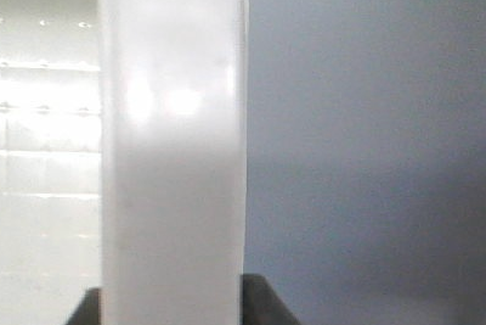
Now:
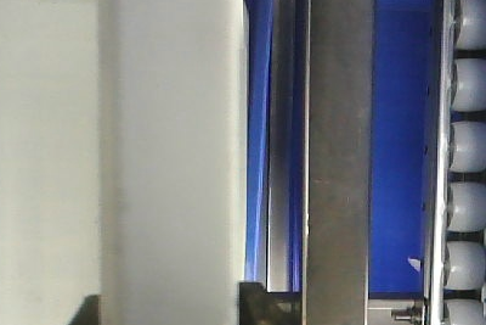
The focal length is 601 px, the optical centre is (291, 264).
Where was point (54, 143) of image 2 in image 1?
[42, 215]
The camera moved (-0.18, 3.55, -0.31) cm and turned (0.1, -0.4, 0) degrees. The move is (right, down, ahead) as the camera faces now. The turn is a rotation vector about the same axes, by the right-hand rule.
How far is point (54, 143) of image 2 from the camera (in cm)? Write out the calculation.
Same point in image 1: (42, 215)
Lens distortion: small
With the camera's turn undone = (42, 215) rotated by (-0.1, 0.4, 0) degrees = (47, 216)
Shift in y = 216 - 143 = 73 px
Pixels from centre = 216 - 264 = -48 px
Depth = (focal length * move down - pixels from centre * move ahead) / shift = (601 * 3.55 - (-48) * (-0.31)) / 73 = (2133.55 - 14.88) / 73 = 2118.67 / 73 = 29.0 cm
